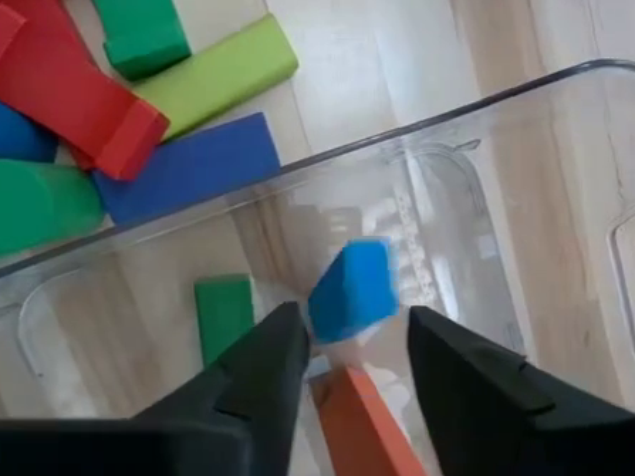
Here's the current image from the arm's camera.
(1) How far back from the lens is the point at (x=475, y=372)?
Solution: The depth of the point at (x=475, y=372) is 7.2 centimeters.
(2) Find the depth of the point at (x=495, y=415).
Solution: Seen from the camera, the point at (x=495, y=415) lies at a depth of 6.6 centimeters.
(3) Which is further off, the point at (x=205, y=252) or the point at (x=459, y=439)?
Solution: Given the point at (x=205, y=252) and the point at (x=459, y=439), the farther one from the lens is the point at (x=205, y=252).
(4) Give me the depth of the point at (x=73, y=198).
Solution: Relative to the camera, the point at (x=73, y=198) sits at a depth of 16.5 centimeters.
